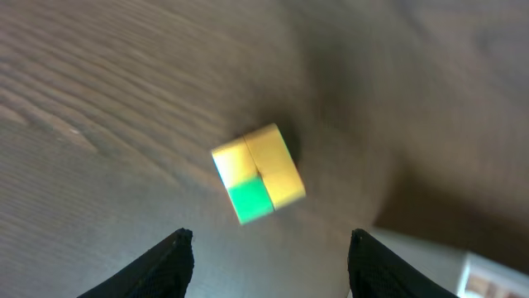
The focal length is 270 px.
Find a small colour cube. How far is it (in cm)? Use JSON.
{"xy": [256, 166], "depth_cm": 18.2}
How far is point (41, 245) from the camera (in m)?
0.205
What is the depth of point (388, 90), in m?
0.255
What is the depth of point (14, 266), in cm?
20.1
